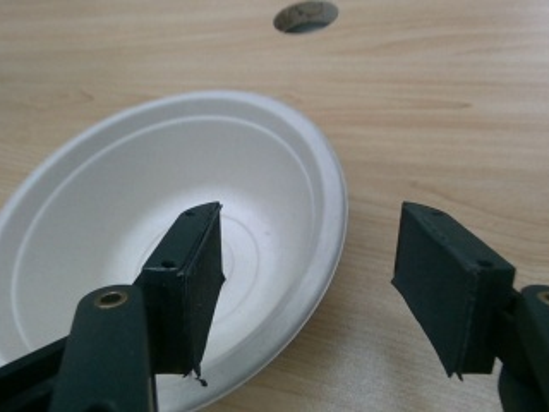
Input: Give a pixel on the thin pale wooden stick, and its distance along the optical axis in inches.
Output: I can't tell, because I don't see any thin pale wooden stick.
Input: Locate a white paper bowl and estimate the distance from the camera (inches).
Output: (x=129, y=213), 6.9 inches
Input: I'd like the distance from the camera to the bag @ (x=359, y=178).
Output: The camera can't see the bag from here.
